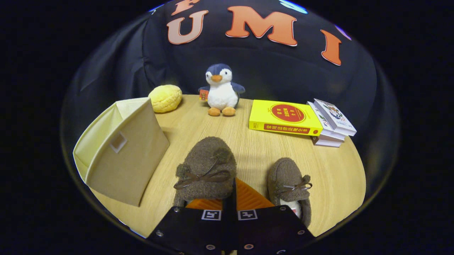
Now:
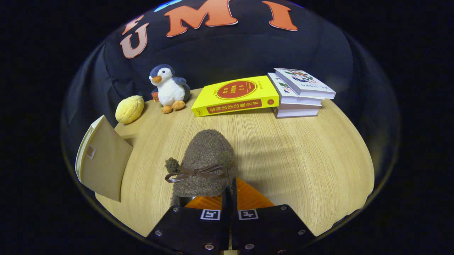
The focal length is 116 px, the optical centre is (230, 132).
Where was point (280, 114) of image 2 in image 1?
[317, 142]
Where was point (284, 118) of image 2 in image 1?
[319, 146]
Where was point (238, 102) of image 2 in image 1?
[293, 126]
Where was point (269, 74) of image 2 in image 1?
[309, 103]
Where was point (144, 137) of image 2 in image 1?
[186, 136]
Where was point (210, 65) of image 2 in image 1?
[259, 79]
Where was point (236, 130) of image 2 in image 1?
[287, 149]
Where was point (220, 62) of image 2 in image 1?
[269, 79]
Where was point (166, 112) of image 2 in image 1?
[213, 114]
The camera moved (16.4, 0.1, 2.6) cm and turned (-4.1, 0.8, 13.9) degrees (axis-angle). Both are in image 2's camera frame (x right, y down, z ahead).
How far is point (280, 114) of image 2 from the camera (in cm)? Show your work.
In image 1: (317, 142)
Lens distortion: too large to triangulate
Depth: about 30.7 cm
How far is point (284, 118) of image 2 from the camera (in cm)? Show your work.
In image 1: (319, 146)
Lens distortion: too large to triangulate
Depth: about 30.9 cm
